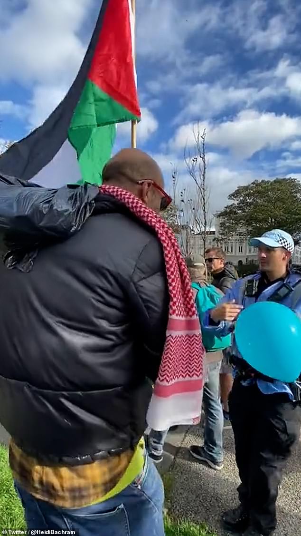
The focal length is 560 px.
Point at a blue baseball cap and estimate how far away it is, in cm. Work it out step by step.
Location: (275, 240)
Edges: (250, 239), (293, 241)
Size in the image = sqrt((293 - 250)**2 + (241 - 239)**2) = 43 px
Physical size ~ 22.4 cm
Depth = focal length * physical size / size in the image = 560 * 22.4 / 43 = 291.7 cm
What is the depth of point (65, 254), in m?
1.88
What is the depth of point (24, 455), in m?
2.00
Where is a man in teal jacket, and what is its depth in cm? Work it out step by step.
Location: (211, 367)
Edges: (200, 255), (214, 469)
Size in the image = sqrt((214 - 200)**2 + (469 - 255)**2) = 214 px
Physical size ~ 143.1 cm
Depth = focal length * physical size / size in the image = 560 * 143.1 / 214 = 374.5 cm
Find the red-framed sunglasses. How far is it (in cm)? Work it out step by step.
Location: (162, 192)
Edges: (145, 178), (169, 205)
Size in the image = sqrt((169 - 145)**2 + (205 - 178)**2) = 36 px
Physical size ~ 14.0 cm
Depth = focal length * physical size / size in the image = 560 * 14.0 / 36 = 217.8 cm
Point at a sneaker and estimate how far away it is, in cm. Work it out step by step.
Location: (204, 457)
Edges: (190, 447), (221, 468)
Size in the image = sqrt((221 - 190)**2 + (468 - 447)**2) = 37 px
Physical size ~ 25.8 cm
Depth = focal length * physical size / size in the image = 560 * 25.8 / 37 = 390.5 cm
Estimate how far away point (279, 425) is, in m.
2.80
